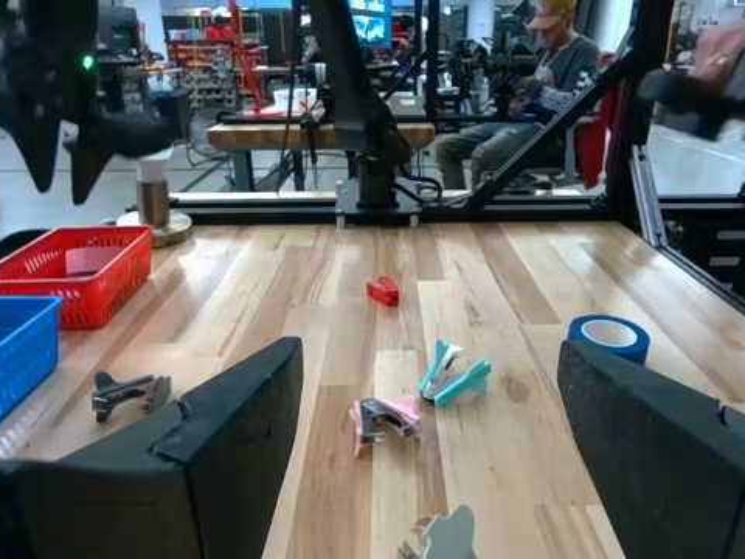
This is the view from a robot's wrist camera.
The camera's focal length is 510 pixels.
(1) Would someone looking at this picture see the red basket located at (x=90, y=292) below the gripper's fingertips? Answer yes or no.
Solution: No.
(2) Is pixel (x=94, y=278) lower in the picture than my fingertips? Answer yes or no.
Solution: No.
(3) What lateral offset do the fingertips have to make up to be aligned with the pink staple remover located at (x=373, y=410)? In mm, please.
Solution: 21 millimeters left to line up with the pink staple remover located at (x=373, y=410).
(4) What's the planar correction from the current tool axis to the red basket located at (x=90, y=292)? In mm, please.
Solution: To center the red basket located at (x=90, y=292) on the tool axis, the gripper moves 285 millimeters left and 108 millimeters down.
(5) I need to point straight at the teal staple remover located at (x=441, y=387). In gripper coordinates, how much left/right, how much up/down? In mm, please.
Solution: The sideways and vertical offset from the gripper's axis to the teal staple remover located at (x=441, y=387) is 29 millimeters right and 148 millimeters down.
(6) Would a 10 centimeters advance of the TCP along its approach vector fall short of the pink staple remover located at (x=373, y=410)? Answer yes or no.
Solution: yes
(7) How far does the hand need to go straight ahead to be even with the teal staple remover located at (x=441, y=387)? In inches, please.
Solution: Something like 9.3 inches.
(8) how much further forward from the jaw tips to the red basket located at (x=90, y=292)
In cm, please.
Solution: I'd say 33.1 centimeters.
